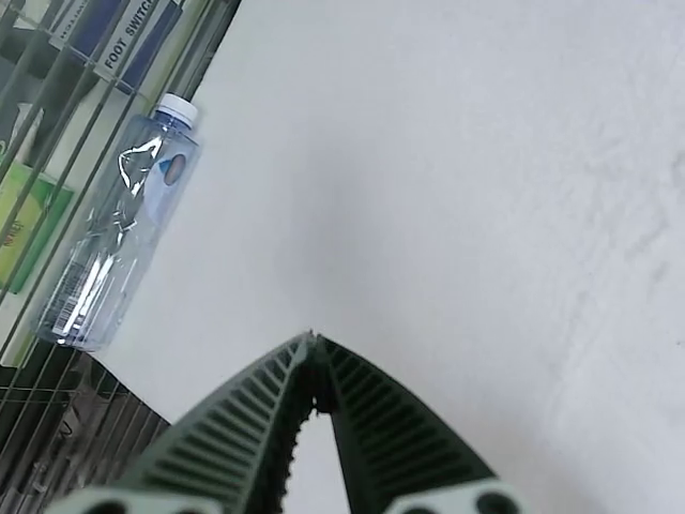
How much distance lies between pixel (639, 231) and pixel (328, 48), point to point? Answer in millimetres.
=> 280
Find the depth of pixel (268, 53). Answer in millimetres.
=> 445
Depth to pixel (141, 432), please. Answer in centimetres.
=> 124.7
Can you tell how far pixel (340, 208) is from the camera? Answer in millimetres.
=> 355
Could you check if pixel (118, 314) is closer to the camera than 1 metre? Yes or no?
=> Yes
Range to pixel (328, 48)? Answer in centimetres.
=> 40.9
